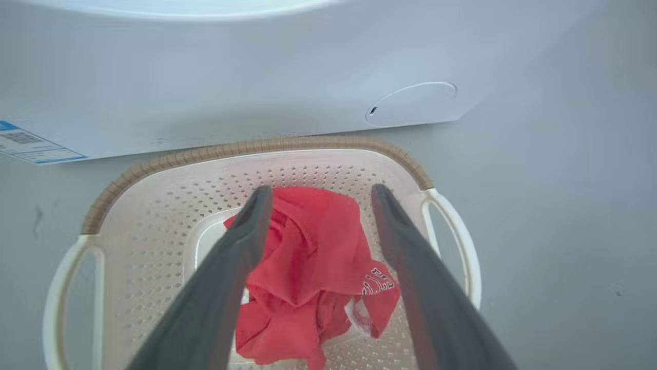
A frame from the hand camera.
camera distance difference the point at column 519, row 111 vs the cream basket seen at column 153, row 215: 0.221 metres
closer to viewer the point at column 540, row 171 vs the point at column 346, row 14: the point at column 346, row 14
the point at column 300, row 14 camera range: 0.177 metres
